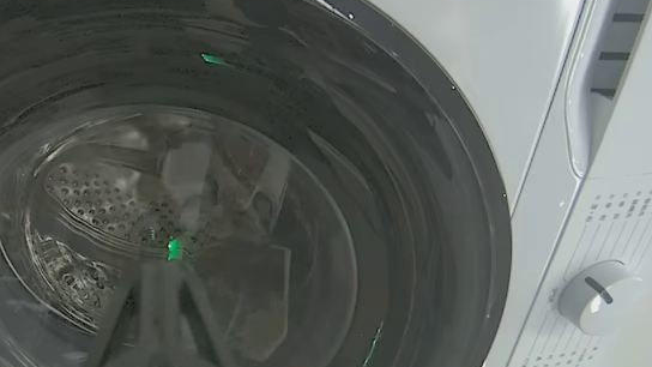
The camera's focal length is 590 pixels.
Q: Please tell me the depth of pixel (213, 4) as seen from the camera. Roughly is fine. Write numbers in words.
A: thirteen inches
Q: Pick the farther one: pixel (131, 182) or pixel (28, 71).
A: pixel (131, 182)
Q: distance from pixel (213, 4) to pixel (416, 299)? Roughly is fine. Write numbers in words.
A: ten inches
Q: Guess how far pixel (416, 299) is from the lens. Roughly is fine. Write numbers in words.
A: seventeen inches
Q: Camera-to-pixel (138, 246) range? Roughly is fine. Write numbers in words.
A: eighteen inches
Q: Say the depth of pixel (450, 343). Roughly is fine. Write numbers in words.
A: eighteen inches
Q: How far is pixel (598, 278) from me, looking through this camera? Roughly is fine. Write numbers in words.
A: twenty inches
